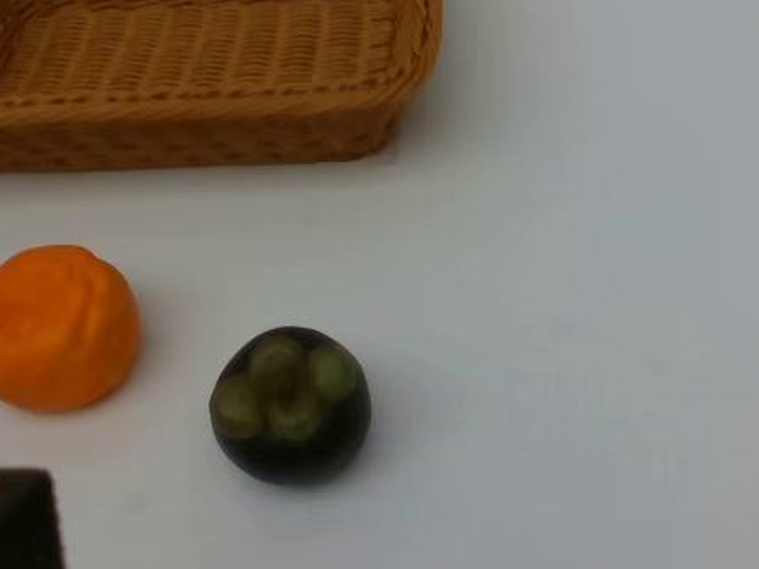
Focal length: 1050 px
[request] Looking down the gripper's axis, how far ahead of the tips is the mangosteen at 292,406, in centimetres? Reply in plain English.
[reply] The forward distance from the fingertips along the gripper's axis to the mangosteen at 292,406 is 23.6 centimetres.
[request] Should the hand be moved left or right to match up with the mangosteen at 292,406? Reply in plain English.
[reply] Measured against the claw, the mangosteen at 292,406 lies left.
